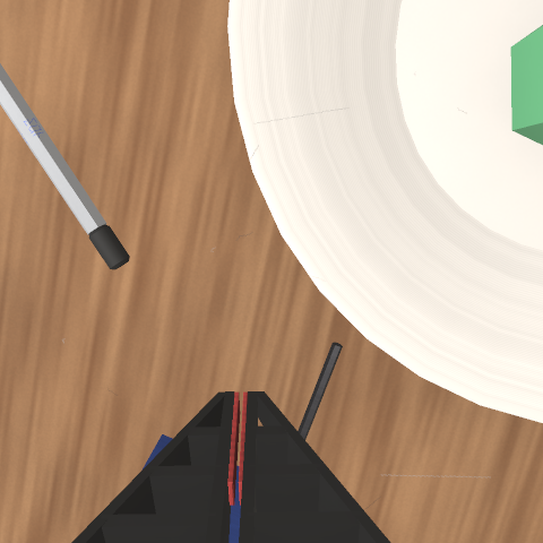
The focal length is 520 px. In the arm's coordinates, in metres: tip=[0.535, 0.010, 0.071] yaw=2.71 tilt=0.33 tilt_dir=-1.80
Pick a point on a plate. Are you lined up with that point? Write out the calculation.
Plate: pixel (501, 212)
Going straight down, the gripper lands at: (254, 357)
Error right in the picture ≈ 0.073 m
Error up in the picture ≈ 0.046 m
Picture right, in the arm's axes = (cos(yaw), sin(yaw)) = (cos(2.71), sin(2.71)) = (-0.908, 0.418)
Picture up, in the arm's axes = (-sin(yaw), cos(yaw)) = (-0.418, -0.908)
Move = error right × picture right + error up × picture up = 0.073 × (-0.908, 0.418) + 0.046 × (-0.418, -0.908) = (-0.086, -0.011) m
Target = tip + move = (0.535, 0.010) + (-0.086, -0.011) = (0.449, -0.001) m
Distance to move = √((-0.086)² + (-0.011)²) = 0.087 m
Lined up (within 0.02 m)? 0.087 ≥ 0.02, so no
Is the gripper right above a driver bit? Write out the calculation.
Driver bit: pixel (319, 389)
Going straight down, the gripper lands at: (254, 357)
Error right in the picture ≈ 0.021 m
Error up in the picture ≈ -0.009 m
Picture right, in the arm's axes = (cos(yaw), sin(yaw)) = (cos(2.71), sin(2.71)) = (-0.908, 0.418)
Picture up, in the arm's axes = (-sin(yaw), cos(yaw)) = (-0.418, -0.908)
Move = error right × picture right + error up × picture up = 0.021 × (-0.908, 0.418) + (-0.009) × (-0.418, -0.908) = (-0.015, 0.017) m
Target = tip + move = (0.535, 0.010) + (-0.015, 0.017) = (0.520, 0.027) m
Distance to move = √((-0.015)² + 0.017²) = 0.023 m
Lined up (within 0.02 m)? 0.023 ≥ 0.02, so no
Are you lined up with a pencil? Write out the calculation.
Pencil: pixel (32, 132)
Going straight down, the gripper lands at: (254, 357)
Error right in the picture ≈ -0.063 m
Error up in the picture ≈ 0.070 m
Picture right, in the arm's axes = (cos(yaw), sin(yaw)) = (cos(2.71), sin(2.71)) = (-0.908, 0.418)
Picture up, in the arm's axes = (-sin(yaw), cos(yaw)) = (-0.418, -0.908)
Move = error right × picture right + error up × picture up = -0.063 × (-0.908, 0.418) + 0.070 × (-0.418, -0.908) = (0.028, -0.090) m
Target = tip + move = (0.535, 0.010) + (0.028, -0.090) = (0.563, -0.080) m
Distance to move = √(0.028² + (-0.090)²) = 0.094 m
Lined up (within 0.02 m)? 0.094 ≥ 0.02, so no
